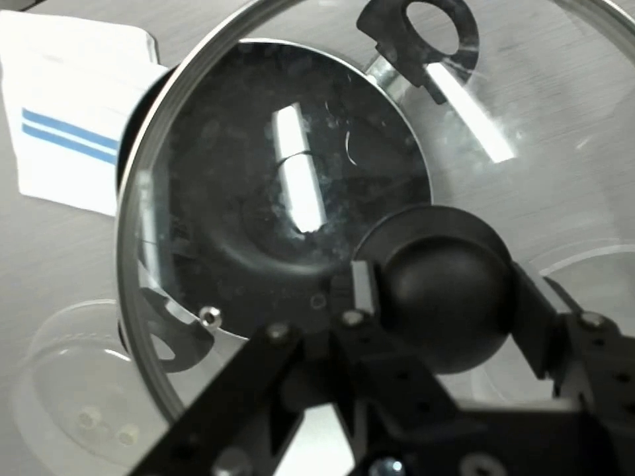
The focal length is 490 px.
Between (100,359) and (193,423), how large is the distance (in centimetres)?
53.8

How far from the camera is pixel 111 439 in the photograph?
1.996 ft

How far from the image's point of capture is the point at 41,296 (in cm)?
58.0

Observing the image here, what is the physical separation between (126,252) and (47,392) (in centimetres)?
48.5

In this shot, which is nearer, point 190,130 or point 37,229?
point 190,130

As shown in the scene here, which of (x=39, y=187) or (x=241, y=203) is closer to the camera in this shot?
(x=241, y=203)

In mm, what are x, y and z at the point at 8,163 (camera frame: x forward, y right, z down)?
(514, -311, -75)

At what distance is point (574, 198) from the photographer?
0.442 meters

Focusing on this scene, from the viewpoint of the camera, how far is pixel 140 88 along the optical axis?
456mm

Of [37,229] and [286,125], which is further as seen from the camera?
[37,229]

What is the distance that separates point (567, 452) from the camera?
0.084m

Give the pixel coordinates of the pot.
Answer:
(224, 145)

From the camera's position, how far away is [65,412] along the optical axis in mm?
607

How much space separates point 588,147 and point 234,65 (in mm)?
355

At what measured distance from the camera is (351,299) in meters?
0.142

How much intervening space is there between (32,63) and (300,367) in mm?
470

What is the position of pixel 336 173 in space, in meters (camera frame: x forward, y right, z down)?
(0.206, 0.008, -0.027)

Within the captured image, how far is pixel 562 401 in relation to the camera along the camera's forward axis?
0.333ft
